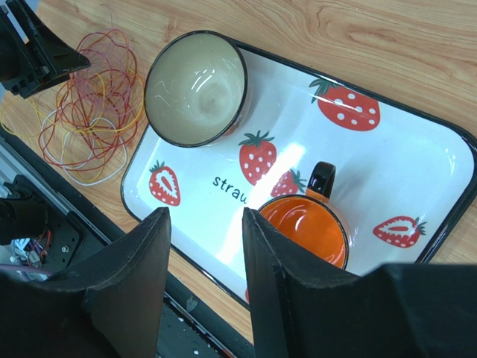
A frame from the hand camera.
Check the distance from my fingertips to the tray seen at (409, 162).
(A) 5 inches
(B) 10 inches
=> B
How far forward of the tool tip is the orange mug seen at (305, 219), along the tool axis?
(A) 5 inches
(B) 3 inches
(C) 7 inches
=> B
need to line the fingers up with the beige bowl seen at (195, 91), which way, left or right?
(A) left
(B) right
=> A
Give me the depth of the beige bowl seen at (195, 91).
(A) 8 inches
(B) 16 inches
=> B
